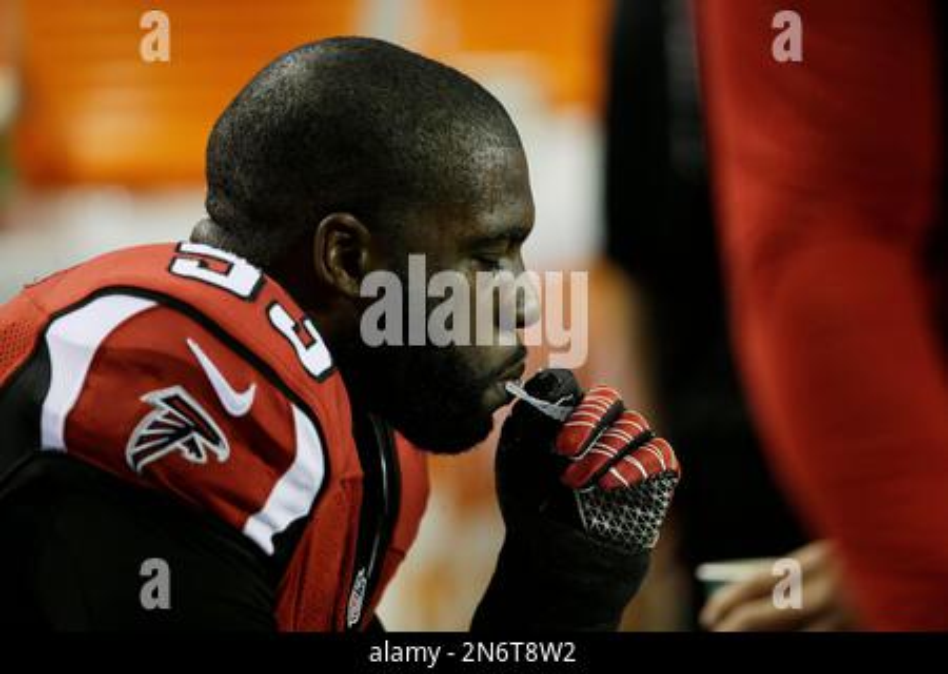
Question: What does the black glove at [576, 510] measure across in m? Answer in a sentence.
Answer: The black glove at [576, 510] is roughly 0.10 m across.

